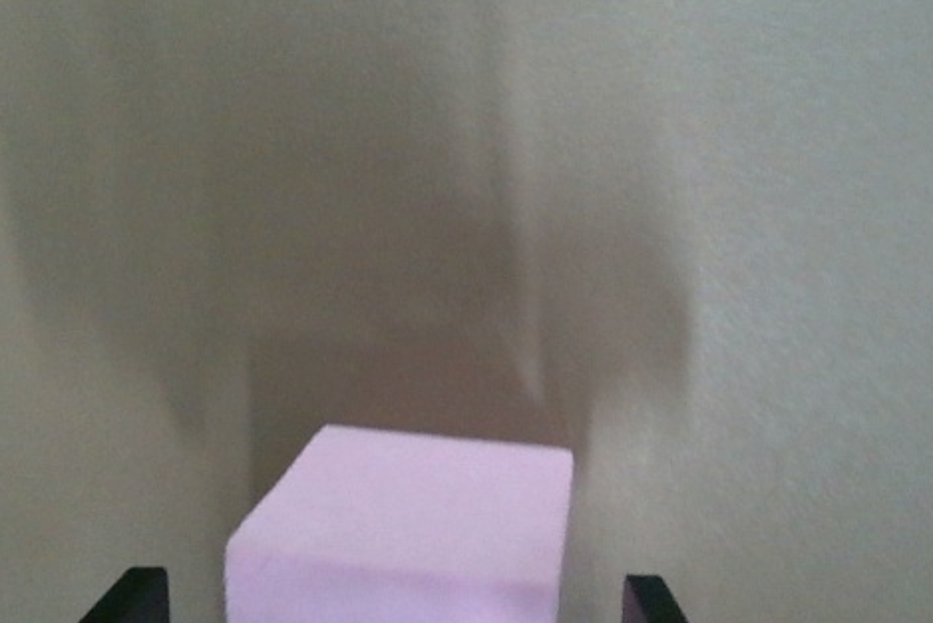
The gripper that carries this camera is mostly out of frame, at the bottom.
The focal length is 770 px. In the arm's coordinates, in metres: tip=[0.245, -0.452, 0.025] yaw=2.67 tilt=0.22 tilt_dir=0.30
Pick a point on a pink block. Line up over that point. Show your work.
Pink block: at (392, 572)
Where the gripper would land: (397, 614)
Offset right in the picture ≈ 0.006 m
Offset up in the picture ≈ 0.028 m
Picture right, in the arm's axes = (cos(yaw), sin(yaw)) = (cos(2.67), sin(2.67)) = (-0.891, 0.454)
Picture up, in the arm's axes = (-sin(yaw), cos(yaw)) = (-0.454, -0.891)
Move = offset right × picture right + offset up × picture up = 0.006 × (-0.891, 0.454) + 0.028 × (-0.454, -0.891) = (-0.018, -0.022) m
New position = tip + move = (0.245, -0.452) + (-0.018, -0.022) = (0.227, -0.474) m
Length of the move = √((-0.018)² + (-0.022)²) = 0.028 m
Lined up before moving (within 0.02 m)? 0.028 ≥ 0.02, so no
